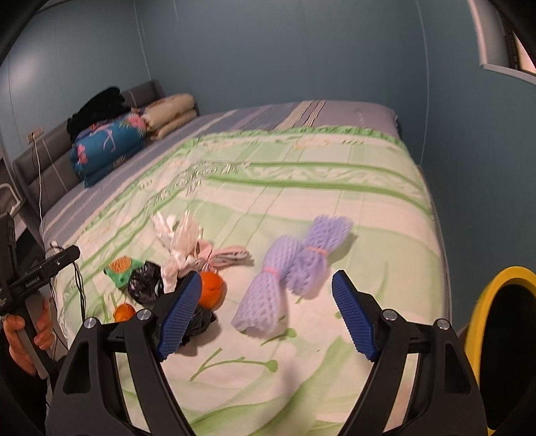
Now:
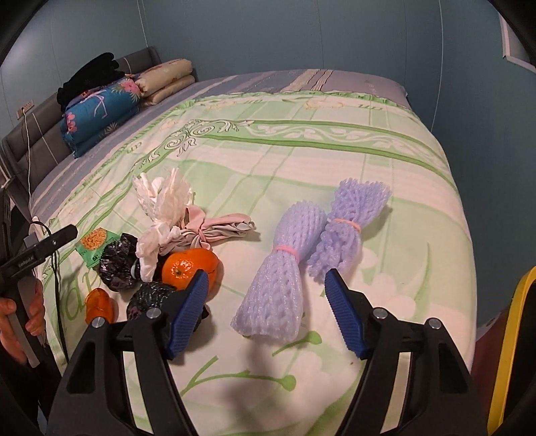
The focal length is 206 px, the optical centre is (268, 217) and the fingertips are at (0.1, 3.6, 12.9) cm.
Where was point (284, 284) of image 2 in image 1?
[266, 293]
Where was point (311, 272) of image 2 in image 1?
[289, 286]
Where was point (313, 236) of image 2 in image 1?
[291, 260]
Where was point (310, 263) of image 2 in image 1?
[287, 280]
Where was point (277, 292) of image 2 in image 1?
[261, 298]
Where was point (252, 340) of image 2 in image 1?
[246, 335]
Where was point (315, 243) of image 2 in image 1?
[291, 265]
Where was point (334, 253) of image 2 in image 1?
[302, 271]
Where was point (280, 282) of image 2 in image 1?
[263, 292]
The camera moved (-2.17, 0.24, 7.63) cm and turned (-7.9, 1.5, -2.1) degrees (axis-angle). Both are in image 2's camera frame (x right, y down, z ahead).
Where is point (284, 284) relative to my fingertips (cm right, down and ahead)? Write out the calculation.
In image 1: (266, 293)
Lens distortion: small
With the camera's turn undone = (266, 293) rotated by (7.9, -1.5, 2.1) degrees = (259, 262)
Shift in x = 259 - 284 = -25 px
Pixels from centre = 259 - 268 = -9 px
Depth = (focal length * move right - pixels from centre * move ahead) / shift = (206 * (-2.17) - (-9) * 7.63) / (-25) = (-447.02 - (-68.67)) / (-25) = -378.35 / (-25) = 15.1 cm
Right of the camera = (x - centre x) * depth / focal length = (284 - 268) * 15.1 / 206 = 1.2 cm
Down from the camera = (y - centre y) * depth / focal length = (284 - 217) * 15.1 / 206 = 4.9 cm
Offset = (right, down, depth) - fingertips = (1.2, 4.9, 15.1) - (0.1, 3.6, 12.9) = (1.1, 1.3, 2.2) cm
Is that point where the fingertips would close? no
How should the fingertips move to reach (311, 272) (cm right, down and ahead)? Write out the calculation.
In image 1: (289, 286)
Lens distortion: small
With the camera's turn undone = (289, 286) rotated by (7.9, -1.5, 2.1) degrees = (281, 256)
Shift in x = 281 - 311 = -30 px
Pixels from centre = 281 - 268 = 13 px
Depth = (focal length * move right - pixels from centre * move ahead) / shift = (206 * (-2.17) - 13 * 7.63) / (-30) = (-447.02 - 99.19) / (-30) = -546.21 / (-30) = 18.2 cm
Right of the camera: about 4.0 cm
Down from the camera: about 5.0 cm
Offset = (right, down, depth) - fingertips = (4.0, 5.0, 18.2) - (0.1, 3.6, 12.9) = (3.9, 1.4, 5.3) cm
Is that point where the fingertips would close? no
